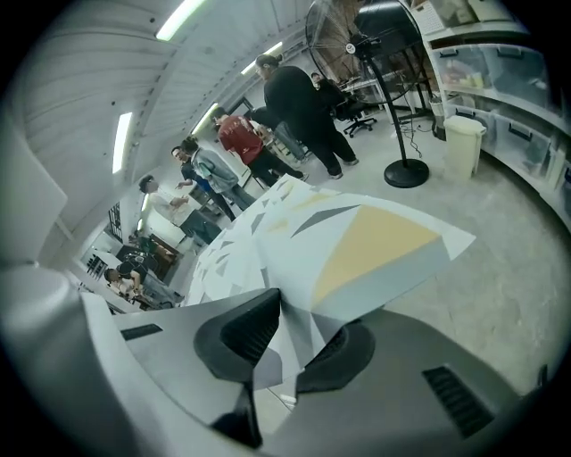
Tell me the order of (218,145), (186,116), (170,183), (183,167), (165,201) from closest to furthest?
(165,201) < (183,167) < (186,116) < (170,183) < (218,145)

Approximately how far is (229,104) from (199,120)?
1457 millimetres

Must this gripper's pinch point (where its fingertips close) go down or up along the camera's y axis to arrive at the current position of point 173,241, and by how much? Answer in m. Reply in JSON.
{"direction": "down", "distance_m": 0.653}

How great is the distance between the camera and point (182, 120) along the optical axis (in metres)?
2.59

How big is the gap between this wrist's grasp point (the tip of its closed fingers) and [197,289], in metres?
0.58

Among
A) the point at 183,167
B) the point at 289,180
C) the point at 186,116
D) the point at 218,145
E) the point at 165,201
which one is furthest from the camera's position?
the point at 218,145

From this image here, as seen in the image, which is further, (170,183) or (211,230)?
(170,183)

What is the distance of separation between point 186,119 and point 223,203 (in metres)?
3.12

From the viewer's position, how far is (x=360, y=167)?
1.46 m

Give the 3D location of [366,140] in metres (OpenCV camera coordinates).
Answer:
(1.267, -1.298, 1.746)

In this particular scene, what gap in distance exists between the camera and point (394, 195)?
961 millimetres

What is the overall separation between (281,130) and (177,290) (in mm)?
4217

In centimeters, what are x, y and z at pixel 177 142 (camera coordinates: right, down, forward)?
(-326.8, -241.8, 302.6)

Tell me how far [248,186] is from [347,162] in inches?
126.28

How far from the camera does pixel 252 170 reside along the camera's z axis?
1735 millimetres

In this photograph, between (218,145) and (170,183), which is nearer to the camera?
(170,183)

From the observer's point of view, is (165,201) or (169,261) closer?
(165,201)

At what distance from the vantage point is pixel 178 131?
2915 mm

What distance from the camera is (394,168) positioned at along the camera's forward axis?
1014 mm

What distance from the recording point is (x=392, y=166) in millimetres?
1044

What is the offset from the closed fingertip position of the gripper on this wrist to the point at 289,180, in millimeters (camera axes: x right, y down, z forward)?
(21, -234, 460)

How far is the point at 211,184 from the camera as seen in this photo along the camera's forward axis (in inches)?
61.44

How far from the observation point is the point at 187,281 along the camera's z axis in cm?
260.1

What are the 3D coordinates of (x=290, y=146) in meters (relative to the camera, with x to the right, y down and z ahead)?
(0.078, -1.443, 2.361)

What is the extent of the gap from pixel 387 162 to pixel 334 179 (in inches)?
26.49

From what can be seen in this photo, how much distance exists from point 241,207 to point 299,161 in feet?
5.26

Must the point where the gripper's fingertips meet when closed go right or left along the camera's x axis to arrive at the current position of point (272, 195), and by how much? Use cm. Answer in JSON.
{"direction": "left", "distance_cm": 5.3}
